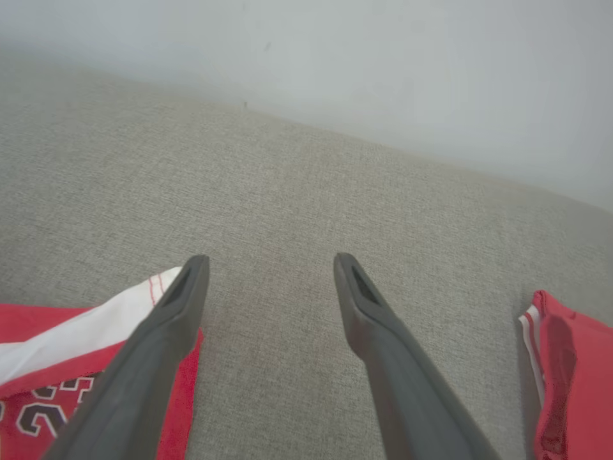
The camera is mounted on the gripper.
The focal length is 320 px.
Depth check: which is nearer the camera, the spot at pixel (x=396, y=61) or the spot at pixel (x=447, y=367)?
spot at pixel (x=447, y=367)
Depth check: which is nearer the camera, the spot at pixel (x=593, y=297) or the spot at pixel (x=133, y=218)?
spot at pixel (x=133, y=218)
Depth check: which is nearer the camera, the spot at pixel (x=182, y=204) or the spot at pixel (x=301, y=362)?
spot at pixel (x=301, y=362)
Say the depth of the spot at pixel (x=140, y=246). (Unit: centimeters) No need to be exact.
20
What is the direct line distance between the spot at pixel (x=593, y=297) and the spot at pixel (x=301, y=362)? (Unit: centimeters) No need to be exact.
25
